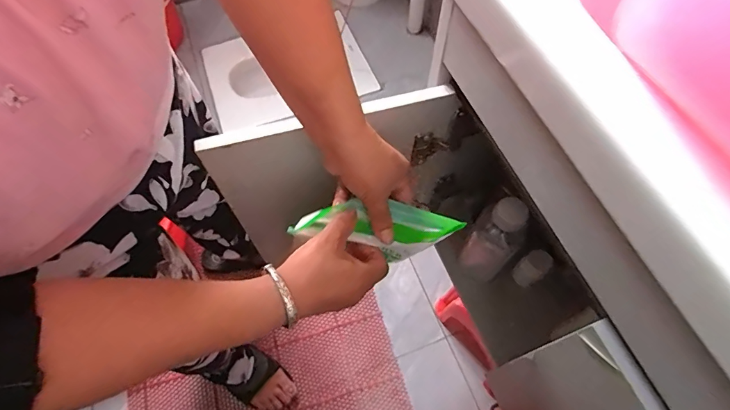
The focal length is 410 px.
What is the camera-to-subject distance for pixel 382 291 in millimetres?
1000

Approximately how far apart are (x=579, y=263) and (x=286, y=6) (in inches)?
10.94

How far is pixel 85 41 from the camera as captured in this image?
0.199 metres

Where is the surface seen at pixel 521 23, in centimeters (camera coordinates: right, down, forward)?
(9.6, -11.1, 25.2)

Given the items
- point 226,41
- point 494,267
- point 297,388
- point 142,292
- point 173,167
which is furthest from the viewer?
point 226,41

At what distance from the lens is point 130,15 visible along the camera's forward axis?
0.224 meters

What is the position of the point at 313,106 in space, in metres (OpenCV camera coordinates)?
(-0.041, -0.078, 0.325)

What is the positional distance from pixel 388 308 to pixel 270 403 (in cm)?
32.8

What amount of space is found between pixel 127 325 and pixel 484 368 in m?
0.821

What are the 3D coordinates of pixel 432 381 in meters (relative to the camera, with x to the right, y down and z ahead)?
(0.148, 0.385, 0.899)

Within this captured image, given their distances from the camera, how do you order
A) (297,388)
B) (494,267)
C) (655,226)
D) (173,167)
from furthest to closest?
1. (297,388)
2. (494,267)
3. (173,167)
4. (655,226)

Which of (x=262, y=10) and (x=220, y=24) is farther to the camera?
(x=220, y=24)

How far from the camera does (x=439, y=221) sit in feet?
1.285

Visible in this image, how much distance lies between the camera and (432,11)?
1297mm

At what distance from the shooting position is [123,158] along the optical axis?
0.271 meters

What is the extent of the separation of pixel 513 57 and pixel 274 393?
822 mm

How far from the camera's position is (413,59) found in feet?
4.424

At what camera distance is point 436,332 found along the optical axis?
3.105ft

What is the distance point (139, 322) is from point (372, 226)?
204 mm

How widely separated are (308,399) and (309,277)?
661mm

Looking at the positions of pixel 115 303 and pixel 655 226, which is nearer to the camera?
pixel 655 226

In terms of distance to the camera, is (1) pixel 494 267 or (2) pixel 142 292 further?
(1) pixel 494 267

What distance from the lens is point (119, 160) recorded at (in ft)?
0.876
